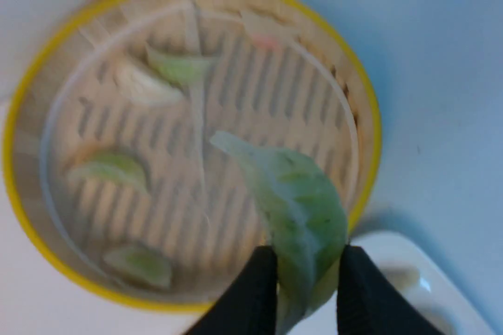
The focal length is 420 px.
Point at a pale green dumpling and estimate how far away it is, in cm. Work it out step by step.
Location: (182, 69)
Edge pixels: (174, 84), (180, 55)
Apparent size = sqrt((180 - 174)^2 + (84 - 55)^2) = 30 px
True size: about 2.2 cm
Depth = focal length * true size / apparent size = 420 * 2.2 / 30 = 30.8 cm
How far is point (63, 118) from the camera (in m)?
0.313
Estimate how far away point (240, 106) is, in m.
0.330
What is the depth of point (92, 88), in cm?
31.8
